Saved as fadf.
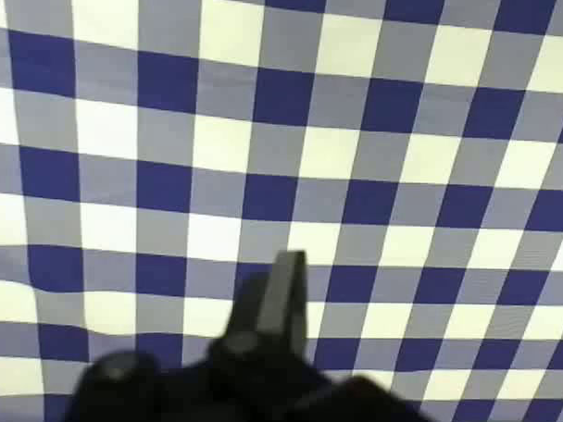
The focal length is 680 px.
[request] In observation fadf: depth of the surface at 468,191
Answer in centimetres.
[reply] 54.3 cm.
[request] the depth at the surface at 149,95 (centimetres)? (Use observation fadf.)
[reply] 48.4 cm.
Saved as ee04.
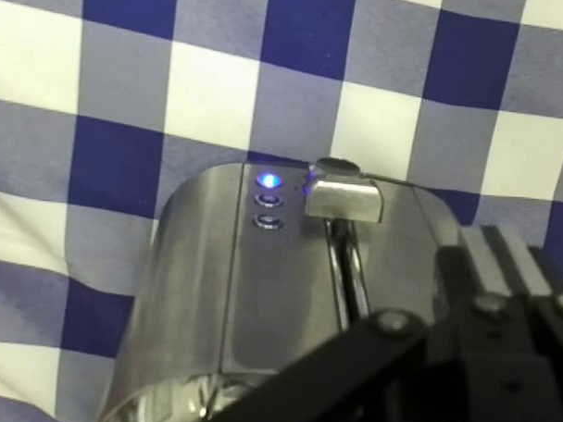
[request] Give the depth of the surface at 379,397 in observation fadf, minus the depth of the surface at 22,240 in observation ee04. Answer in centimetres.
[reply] -25.5 cm.
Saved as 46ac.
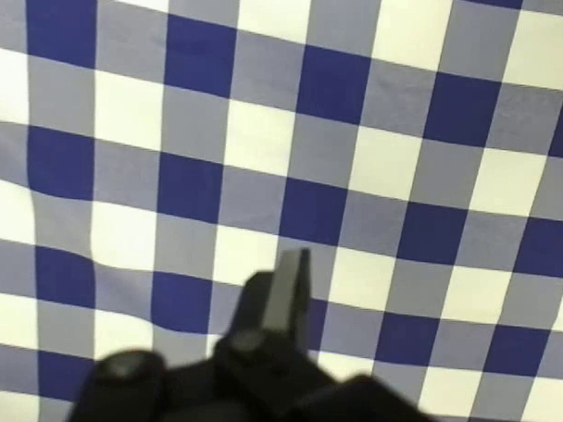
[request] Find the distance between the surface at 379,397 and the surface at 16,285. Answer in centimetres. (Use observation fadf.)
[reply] 53.1 cm.
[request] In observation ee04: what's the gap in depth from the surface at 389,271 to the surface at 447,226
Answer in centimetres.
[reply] 5.0 cm.
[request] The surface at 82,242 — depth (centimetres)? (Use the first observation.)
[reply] 55.4 cm.
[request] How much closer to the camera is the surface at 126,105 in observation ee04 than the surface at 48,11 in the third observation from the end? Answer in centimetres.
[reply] 12.3 cm.
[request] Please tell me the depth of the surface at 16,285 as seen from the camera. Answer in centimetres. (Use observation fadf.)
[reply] 57.4 cm.
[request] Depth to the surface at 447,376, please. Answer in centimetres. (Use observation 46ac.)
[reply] 49.4 cm.
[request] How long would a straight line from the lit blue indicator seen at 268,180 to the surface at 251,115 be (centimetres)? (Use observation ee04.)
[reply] 4.5 cm.
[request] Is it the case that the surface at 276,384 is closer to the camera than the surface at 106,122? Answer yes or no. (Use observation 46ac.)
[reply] Yes.
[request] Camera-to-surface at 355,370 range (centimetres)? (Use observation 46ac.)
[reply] 49.7 cm.
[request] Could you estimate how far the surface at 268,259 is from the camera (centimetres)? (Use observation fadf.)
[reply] 57.3 cm.
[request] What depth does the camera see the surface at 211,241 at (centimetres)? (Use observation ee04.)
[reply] 25.2 cm.
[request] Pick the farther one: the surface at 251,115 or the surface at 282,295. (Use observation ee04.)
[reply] The surface at 251,115.
